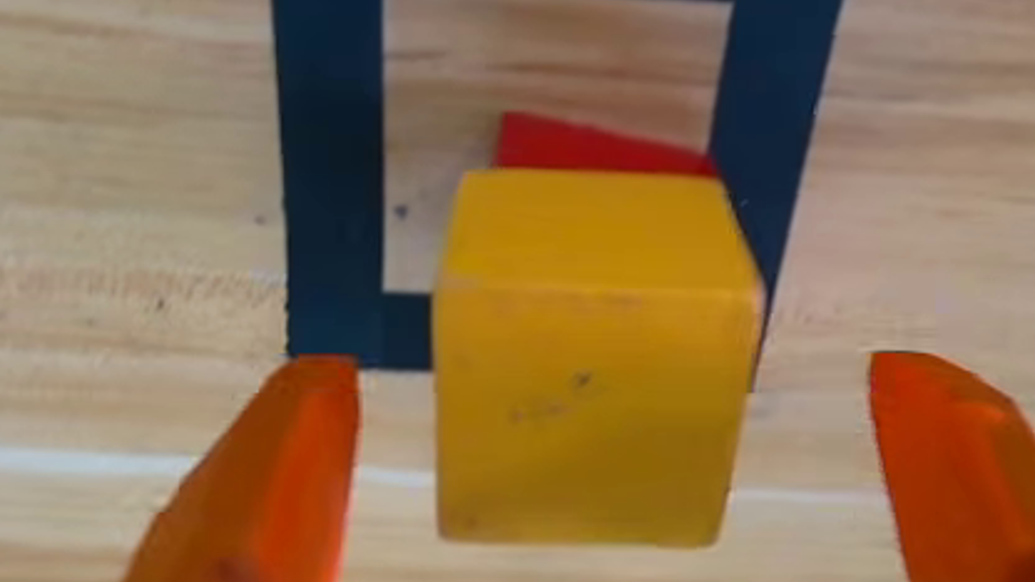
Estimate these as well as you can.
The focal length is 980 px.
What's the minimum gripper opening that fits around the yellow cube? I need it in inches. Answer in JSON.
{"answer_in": 1.5}
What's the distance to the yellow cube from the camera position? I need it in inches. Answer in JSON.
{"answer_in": 4.5}
